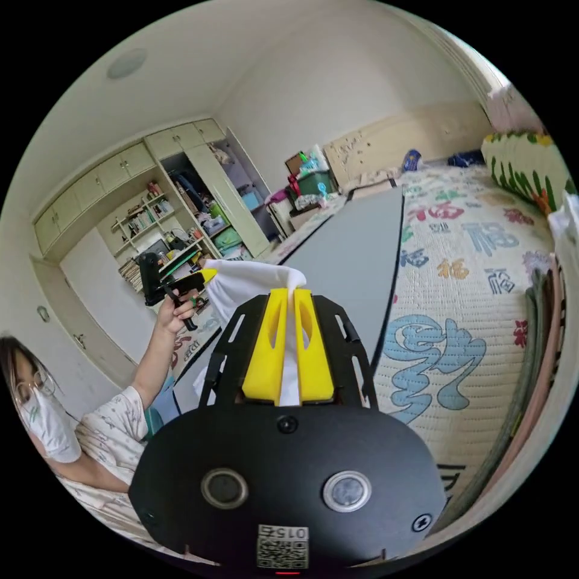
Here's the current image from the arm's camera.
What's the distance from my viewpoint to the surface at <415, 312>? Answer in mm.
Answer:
418 mm
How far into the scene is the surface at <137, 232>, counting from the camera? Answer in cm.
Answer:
327.4 cm
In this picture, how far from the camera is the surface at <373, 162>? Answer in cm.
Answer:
254.2 cm
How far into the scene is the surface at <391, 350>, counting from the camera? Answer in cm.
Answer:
38.6 cm
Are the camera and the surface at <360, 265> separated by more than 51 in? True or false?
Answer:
False
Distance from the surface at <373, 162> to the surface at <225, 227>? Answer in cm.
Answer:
386.1 cm
